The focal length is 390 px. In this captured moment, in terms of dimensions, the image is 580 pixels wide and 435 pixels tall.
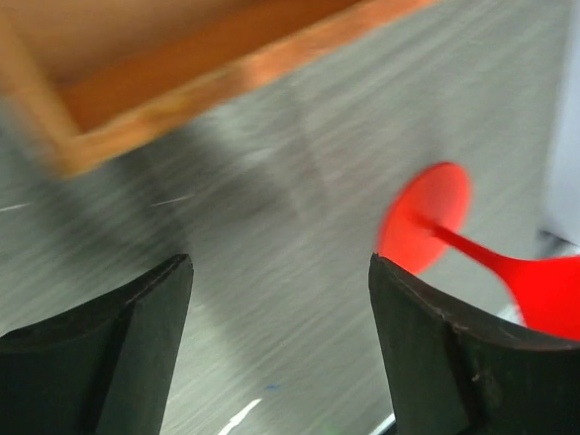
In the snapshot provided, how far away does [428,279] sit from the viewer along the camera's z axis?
265mm

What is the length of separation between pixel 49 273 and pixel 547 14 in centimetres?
26.1

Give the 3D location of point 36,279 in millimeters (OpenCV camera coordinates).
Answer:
(-82, 20, 124)

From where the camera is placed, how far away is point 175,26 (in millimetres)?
111

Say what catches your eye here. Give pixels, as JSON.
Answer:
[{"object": "compartment tray", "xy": [221, 69]}, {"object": "red glass", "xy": [562, 297]}]

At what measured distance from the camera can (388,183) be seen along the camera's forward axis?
197mm

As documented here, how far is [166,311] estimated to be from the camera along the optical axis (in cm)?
12.0

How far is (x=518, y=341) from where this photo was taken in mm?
67

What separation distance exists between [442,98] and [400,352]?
0.133 m

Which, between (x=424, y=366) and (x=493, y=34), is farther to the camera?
(x=493, y=34)

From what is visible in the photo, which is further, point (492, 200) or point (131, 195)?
point (492, 200)

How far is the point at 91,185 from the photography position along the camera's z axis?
0.120 meters

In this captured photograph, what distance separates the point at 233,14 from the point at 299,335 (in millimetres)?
162

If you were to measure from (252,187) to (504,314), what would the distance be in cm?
33.5

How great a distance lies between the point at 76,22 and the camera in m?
0.099

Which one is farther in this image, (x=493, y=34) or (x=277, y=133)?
(x=493, y=34)

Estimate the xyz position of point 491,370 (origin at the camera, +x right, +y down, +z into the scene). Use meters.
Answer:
(0.033, 0.025, 0.063)

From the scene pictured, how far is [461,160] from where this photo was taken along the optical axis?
0.223m
